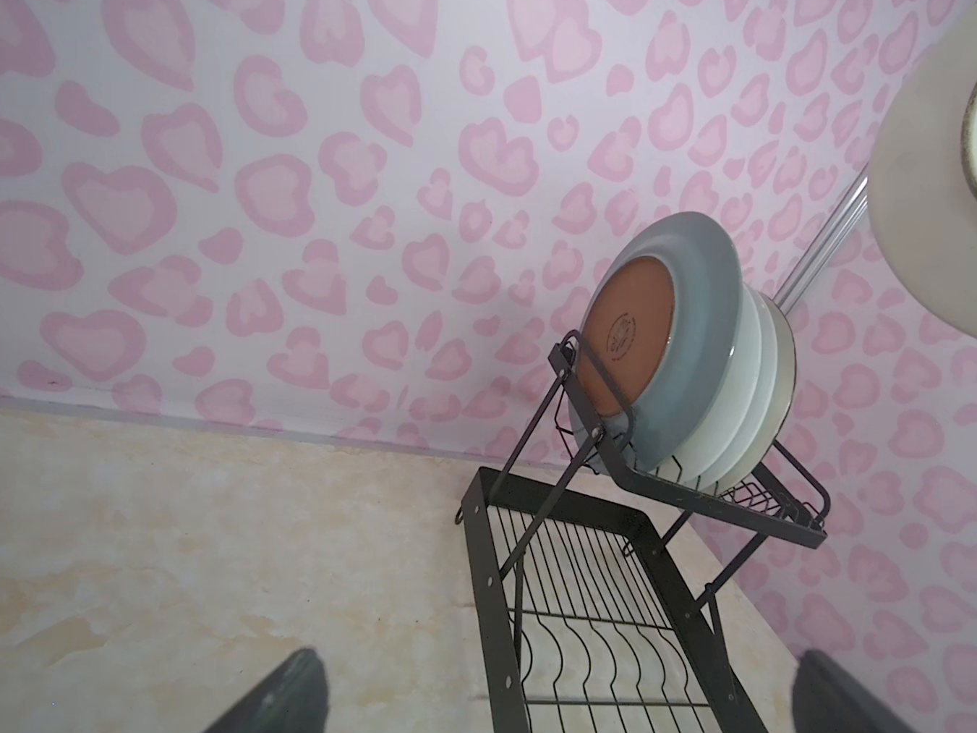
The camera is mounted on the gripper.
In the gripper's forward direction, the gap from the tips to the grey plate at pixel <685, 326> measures 10.9 in.
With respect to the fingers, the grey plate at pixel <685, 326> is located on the right.
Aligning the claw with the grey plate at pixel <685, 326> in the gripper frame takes 4.0 in right and 1.1 in down.
